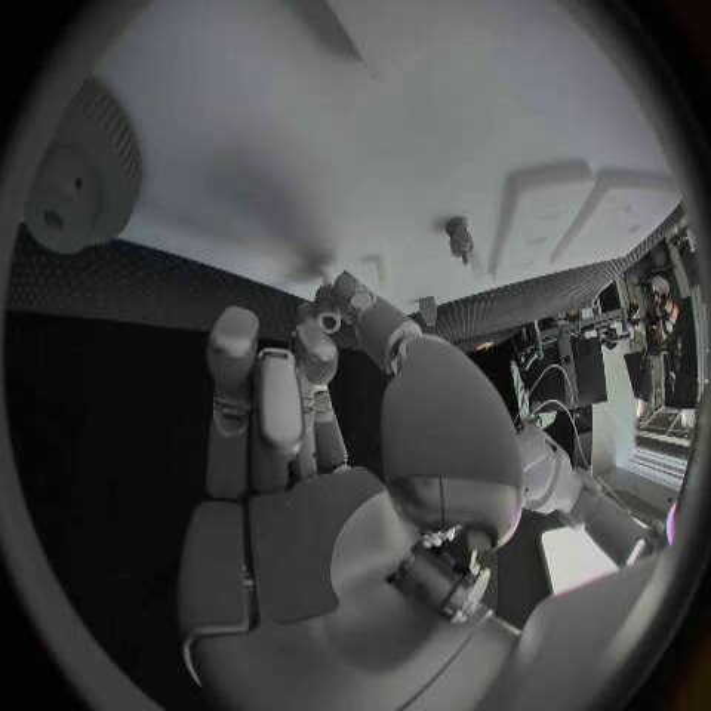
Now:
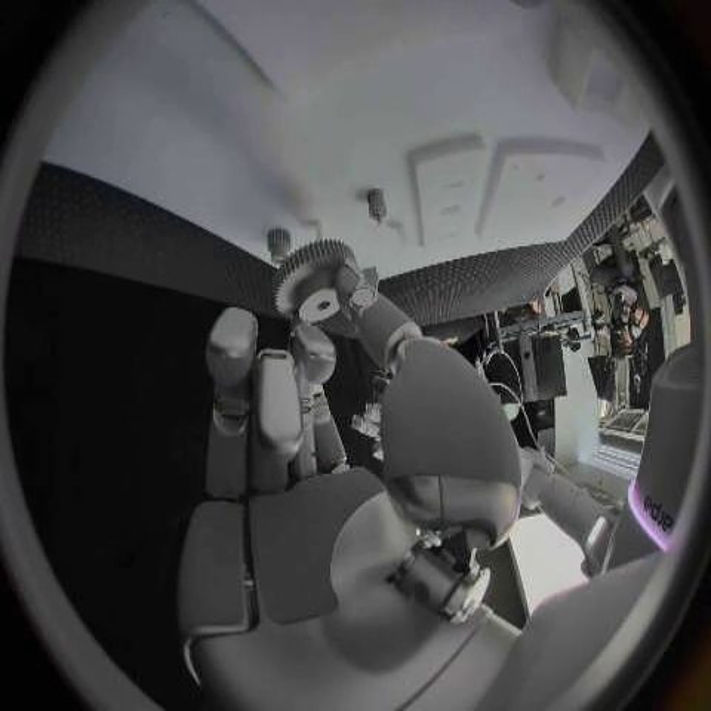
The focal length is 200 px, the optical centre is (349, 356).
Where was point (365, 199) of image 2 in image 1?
[442, 230]
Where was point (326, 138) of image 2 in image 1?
[412, 150]
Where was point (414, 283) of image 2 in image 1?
[468, 305]
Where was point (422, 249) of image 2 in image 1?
[491, 276]
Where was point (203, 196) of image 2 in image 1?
[226, 236]
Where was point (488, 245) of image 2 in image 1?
[556, 267]
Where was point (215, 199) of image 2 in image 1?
[243, 238]
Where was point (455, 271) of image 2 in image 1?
[513, 291]
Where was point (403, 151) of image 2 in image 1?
[503, 175]
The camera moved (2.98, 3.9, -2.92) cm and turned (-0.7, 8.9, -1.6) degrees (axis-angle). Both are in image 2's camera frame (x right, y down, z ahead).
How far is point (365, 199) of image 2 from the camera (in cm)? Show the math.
Same point in image 1: (442, 230)
Lens distortion: too large to triangulate
Estimated depth ≈ 14.1 cm
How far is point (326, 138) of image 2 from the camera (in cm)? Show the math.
Same point in image 1: (412, 150)
Lens distortion: too large to triangulate
Estimated depth ≈ 9.0 cm
